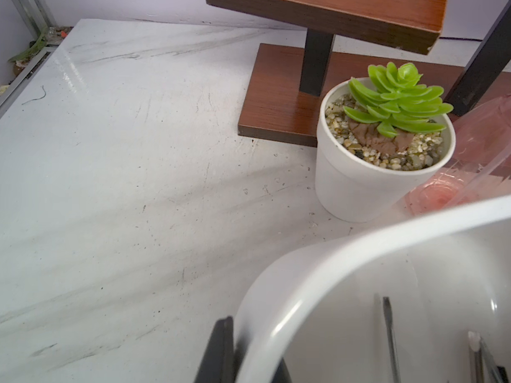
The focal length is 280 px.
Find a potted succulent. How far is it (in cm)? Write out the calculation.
Location: (385, 131)
Endpoints: (337, 85), (413, 188)
Span in pixels = √((413 − 337)² + (188 − 85)²) = 128 px
True span ≈ 9.1 cm
Distance from the camera = focal length × true span / span in pixels = 280 × 9.1 / 128 = 19.9 cm
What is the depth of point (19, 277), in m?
0.231
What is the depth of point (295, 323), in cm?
6.6
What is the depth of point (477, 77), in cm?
28.1
